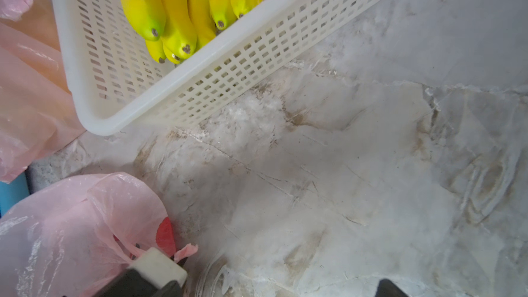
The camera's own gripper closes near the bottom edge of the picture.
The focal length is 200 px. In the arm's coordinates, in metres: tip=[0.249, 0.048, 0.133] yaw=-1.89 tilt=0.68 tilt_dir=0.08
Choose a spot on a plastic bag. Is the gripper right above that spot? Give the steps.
Plastic bag: pixel (71, 233)
Going straight down, the gripper lands at: (315, 248)
Error right in the picture ≈ -0.354 m
Error up in the picture ≈ 0.002 m
Picture right, in the arm's axes = (cos(yaw), sin(yaw)) = (cos(-1.89), sin(-1.89)) = (-0.314, -0.949)
Picture up, in the arm's axes = (-sin(yaw), cos(yaw)) = (0.949, -0.314)
Move = error right * picture right + error up * picture up = -0.354 * (-0.314, -0.949) + 0.002 * (0.949, -0.314) = (0.113, 0.335) m
Goal = tip + move = (0.249, 0.048) + (0.113, 0.335) = (0.362, 0.383) m
Length of the move = sqrt(0.113^2 + 0.335^2) = 0.354 m
Lined up (within 0.02 m)? 0.354 >= 0.02, so no
